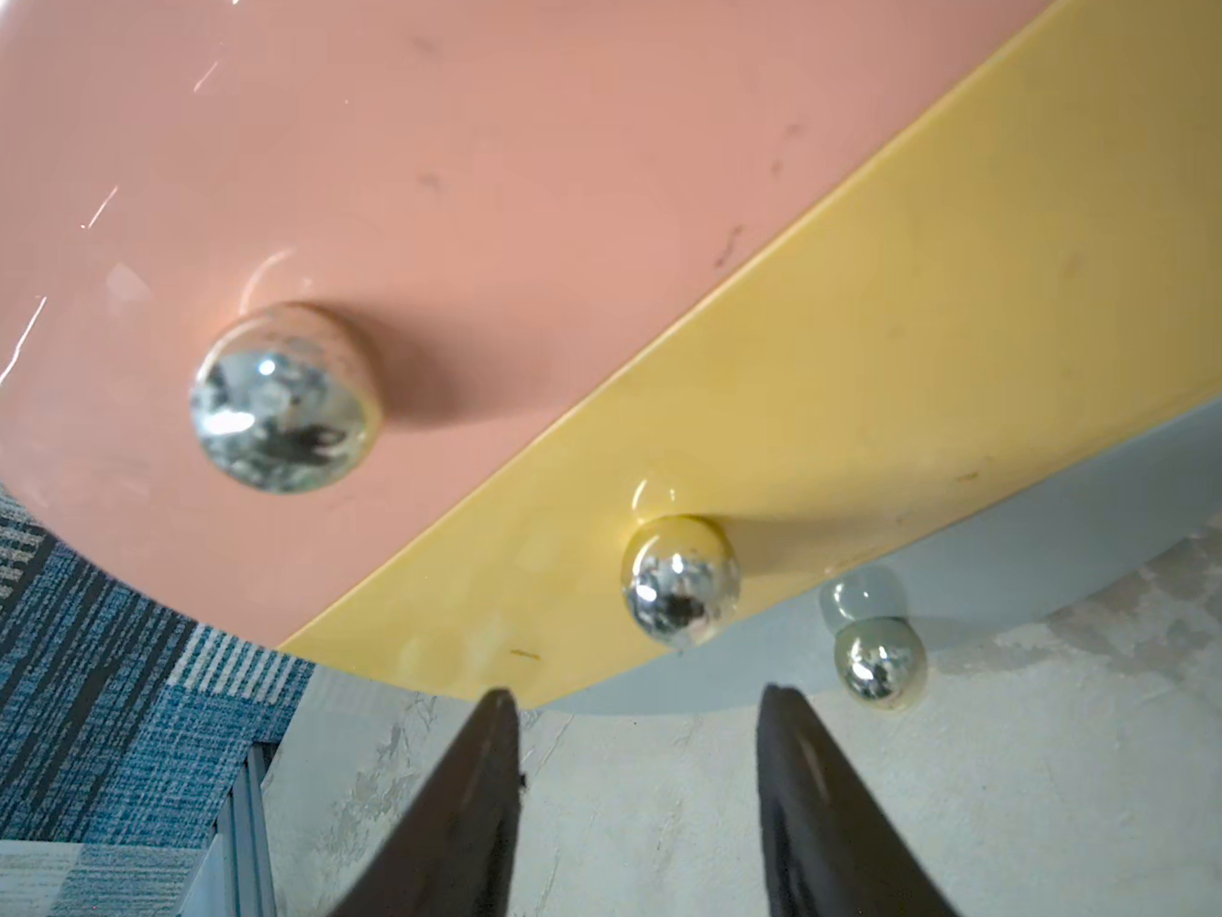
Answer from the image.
Q1. How far from the camera would you say the metal knob at x=682, y=573 is?
A1. 0.097 m

Q2. Check whether the width of the metal knob at x=682, y=573 is under 0.0078 m.
A2. no

